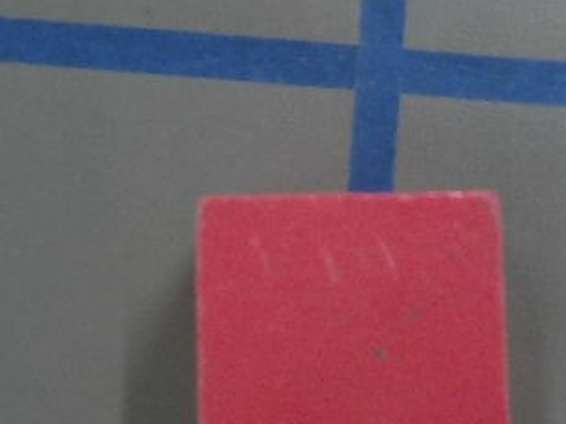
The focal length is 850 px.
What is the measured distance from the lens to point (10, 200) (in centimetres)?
18.9

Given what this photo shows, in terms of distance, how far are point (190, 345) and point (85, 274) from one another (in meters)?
0.028

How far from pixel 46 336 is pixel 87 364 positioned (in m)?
0.011

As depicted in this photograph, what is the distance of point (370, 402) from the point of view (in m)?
0.137

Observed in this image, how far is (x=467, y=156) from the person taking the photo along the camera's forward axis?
0.187 m

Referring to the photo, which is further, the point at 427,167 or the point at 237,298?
the point at 427,167

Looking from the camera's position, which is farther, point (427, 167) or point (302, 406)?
point (427, 167)

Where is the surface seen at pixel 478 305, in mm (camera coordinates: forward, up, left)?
(138, -15, -32)

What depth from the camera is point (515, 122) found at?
0.613ft

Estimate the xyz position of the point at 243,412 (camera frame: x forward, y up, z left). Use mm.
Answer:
(137, -32, 6)

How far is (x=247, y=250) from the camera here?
0.452 ft

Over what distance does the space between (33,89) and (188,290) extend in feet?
0.186

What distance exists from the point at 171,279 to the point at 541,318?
8.1 centimetres

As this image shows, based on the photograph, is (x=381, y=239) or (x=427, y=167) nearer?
(x=381, y=239)

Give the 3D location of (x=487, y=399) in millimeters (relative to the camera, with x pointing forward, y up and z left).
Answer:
(137, -30, -33)

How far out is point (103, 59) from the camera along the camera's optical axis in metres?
0.189

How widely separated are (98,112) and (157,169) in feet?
0.060

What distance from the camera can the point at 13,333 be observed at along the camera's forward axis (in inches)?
7.39

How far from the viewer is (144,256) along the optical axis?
0.616 feet

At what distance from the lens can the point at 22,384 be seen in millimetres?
187

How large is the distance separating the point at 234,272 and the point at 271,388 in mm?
20
